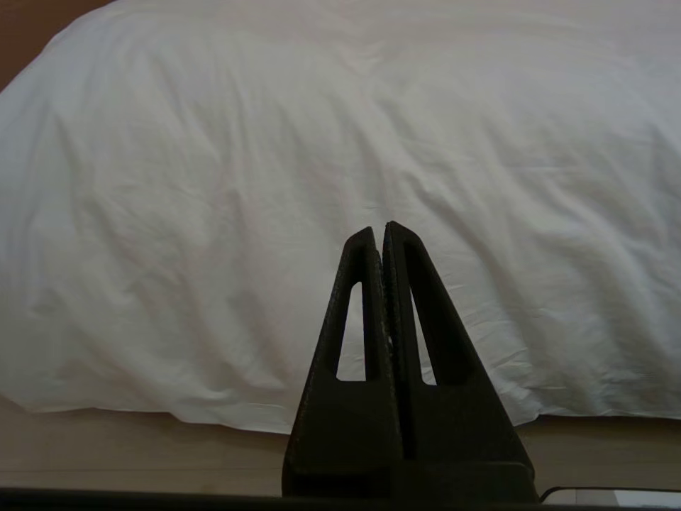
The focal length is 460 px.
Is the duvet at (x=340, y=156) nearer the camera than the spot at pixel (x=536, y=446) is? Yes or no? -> yes
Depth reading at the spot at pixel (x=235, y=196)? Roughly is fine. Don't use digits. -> forty-nine centimetres
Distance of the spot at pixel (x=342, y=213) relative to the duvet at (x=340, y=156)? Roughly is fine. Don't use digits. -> six centimetres
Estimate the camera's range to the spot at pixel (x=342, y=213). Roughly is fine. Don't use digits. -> forty-nine centimetres
